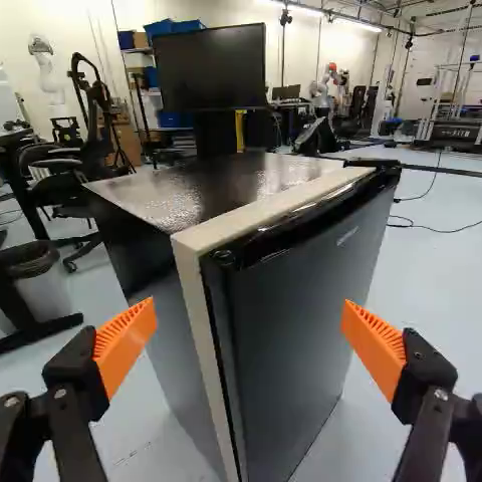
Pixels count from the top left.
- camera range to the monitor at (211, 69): 3.46 meters
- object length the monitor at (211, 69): 1.57 meters
